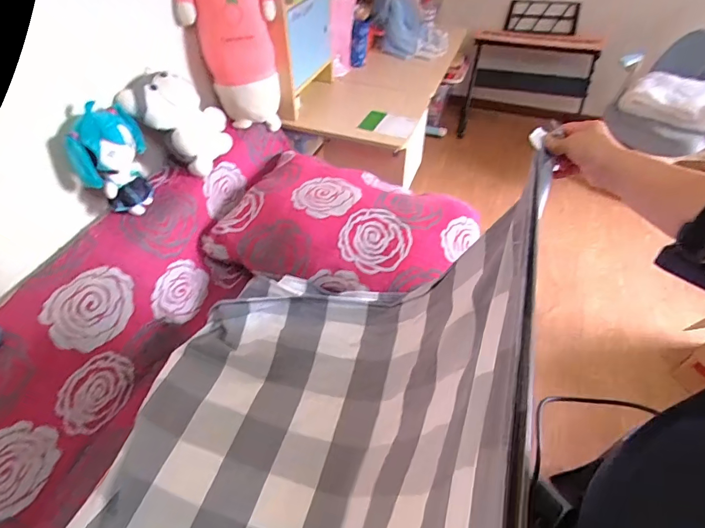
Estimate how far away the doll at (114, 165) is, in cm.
100.0
